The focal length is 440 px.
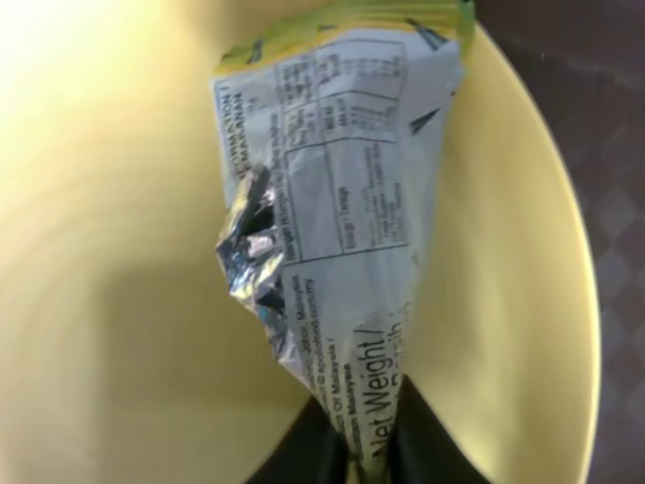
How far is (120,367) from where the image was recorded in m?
0.092

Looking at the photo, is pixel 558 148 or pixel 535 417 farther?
pixel 558 148

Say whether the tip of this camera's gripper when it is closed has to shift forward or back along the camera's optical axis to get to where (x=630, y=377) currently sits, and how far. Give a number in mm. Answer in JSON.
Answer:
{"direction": "forward", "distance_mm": 21}

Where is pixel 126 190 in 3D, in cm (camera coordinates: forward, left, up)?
(9.1, 3.9, 1.0)

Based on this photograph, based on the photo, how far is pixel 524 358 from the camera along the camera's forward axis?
0.311ft

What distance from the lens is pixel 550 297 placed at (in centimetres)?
9.1

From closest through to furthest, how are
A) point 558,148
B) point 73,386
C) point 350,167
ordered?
1. point 350,167
2. point 73,386
3. point 558,148

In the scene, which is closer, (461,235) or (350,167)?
(350,167)

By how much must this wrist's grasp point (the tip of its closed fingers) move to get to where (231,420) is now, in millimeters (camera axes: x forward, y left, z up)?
(1, 27, -5)

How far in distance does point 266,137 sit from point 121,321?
50 millimetres

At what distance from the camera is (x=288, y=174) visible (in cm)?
7.1

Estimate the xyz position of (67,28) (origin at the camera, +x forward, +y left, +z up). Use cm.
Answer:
(8.7, 4.8, 4.1)

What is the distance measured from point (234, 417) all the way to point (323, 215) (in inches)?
2.12

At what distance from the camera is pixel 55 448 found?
89 mm

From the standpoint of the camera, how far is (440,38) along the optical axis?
0.241 ft

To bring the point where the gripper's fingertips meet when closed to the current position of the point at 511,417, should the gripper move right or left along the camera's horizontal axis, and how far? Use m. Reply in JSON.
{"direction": "right", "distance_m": 0.035}

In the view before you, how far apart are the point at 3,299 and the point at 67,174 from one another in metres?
0.026

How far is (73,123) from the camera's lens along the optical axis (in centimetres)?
8.9

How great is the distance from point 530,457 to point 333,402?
0.056 metres

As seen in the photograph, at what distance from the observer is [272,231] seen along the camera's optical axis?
70 mm

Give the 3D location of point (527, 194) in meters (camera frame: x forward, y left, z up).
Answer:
(0.090, -0.044, 0.010)

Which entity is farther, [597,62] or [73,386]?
[597,62]

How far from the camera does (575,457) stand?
86 millimetres

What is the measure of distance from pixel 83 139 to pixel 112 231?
0.74 inches

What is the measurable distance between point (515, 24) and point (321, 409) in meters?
0.107

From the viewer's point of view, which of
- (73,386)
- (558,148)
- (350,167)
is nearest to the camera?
(350,167)

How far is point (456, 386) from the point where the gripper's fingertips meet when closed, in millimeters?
24
